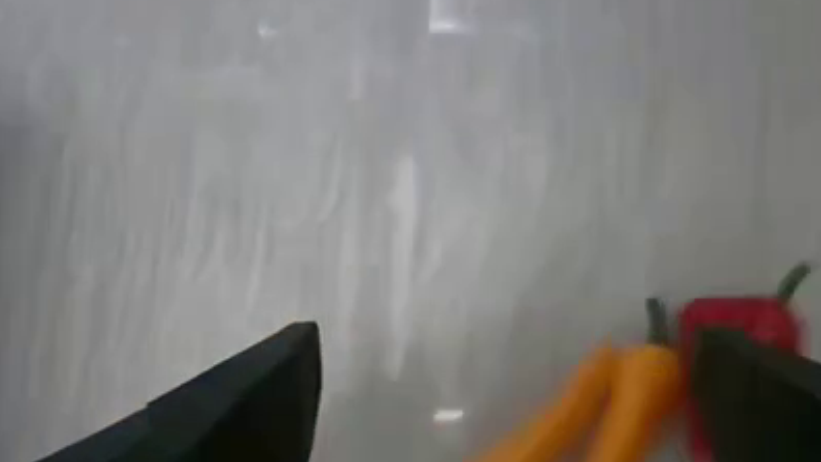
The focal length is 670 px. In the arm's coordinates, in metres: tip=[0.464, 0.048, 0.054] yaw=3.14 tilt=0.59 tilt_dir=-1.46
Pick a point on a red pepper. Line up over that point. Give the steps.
Red pepper: pixel (761, 315)
Where the gripper would land: (511, 378)
Offset right in the image ≈ 0.050 m
Offset up in the image ≈ 0.010 m
Image right, in the arm's axes = (cos(yaw), sin(yaw)) = (cos(3.14), sin(3.14)) = (-1.000, 0.002)
Image up, in the arm's axes = (-sin(yaw), cos(yaw)) = (-0.002, -1.000)
Move = offset right × image right + offset up × image up = 0.050 × (-1.000, 0.002) + 0.010 × (-0.002, -1.000) = (-0.050, -0.010) m
Target = tip + move = (0.464, 0.048) + (-0.050, -0.010) = (0.414, 0.038) m
Distance to move = √((-0.050)² + (-0.010)²) = 0.051 m
Lined up already (within 0.02 m)? 0.051 ≥ 0.02, so no
